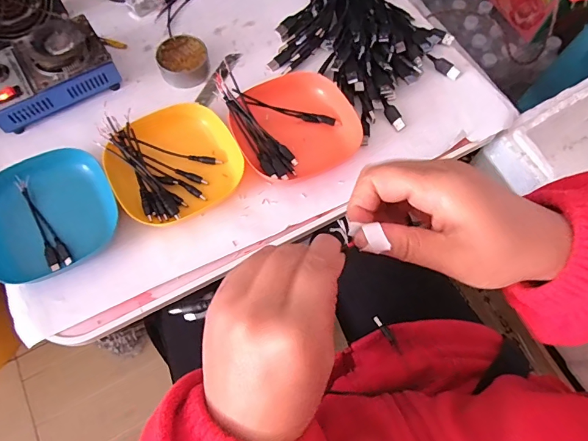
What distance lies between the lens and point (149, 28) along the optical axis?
0.563 m

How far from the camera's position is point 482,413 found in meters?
0.268

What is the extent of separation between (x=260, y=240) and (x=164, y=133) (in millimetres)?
171

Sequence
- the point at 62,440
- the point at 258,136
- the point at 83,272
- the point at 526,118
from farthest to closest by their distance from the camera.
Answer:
1. the point at 62,440
2. the point at 526,118
3. the point at 258,136
4. the point at 83,272

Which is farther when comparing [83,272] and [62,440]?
[62,440]

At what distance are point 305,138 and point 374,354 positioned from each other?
257 millimetres

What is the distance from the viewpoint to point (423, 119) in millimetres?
511

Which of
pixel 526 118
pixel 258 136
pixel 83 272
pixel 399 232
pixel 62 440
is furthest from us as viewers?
pixel 62 440

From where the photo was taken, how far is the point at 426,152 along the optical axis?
0.499 meters

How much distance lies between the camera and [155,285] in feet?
1.380

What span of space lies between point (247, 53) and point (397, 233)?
1.332 ft

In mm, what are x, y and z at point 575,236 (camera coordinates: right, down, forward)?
(158, 9, 233)

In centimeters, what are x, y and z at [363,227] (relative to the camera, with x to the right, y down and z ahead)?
(4.1, 0.4, 24.4)

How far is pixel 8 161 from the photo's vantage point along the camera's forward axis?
1.554 ft

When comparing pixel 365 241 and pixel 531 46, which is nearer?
pixel 365 241

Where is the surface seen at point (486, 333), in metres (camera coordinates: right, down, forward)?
(0.202, 0.119, 0.433)

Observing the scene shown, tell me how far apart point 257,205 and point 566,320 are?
0.992 ft

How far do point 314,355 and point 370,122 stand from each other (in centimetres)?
36.4

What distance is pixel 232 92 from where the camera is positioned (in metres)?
0.475

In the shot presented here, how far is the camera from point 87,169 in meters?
0.456

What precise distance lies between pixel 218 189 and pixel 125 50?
0.253 m

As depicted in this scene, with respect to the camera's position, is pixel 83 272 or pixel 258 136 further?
pixel 258 136

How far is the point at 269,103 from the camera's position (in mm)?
508
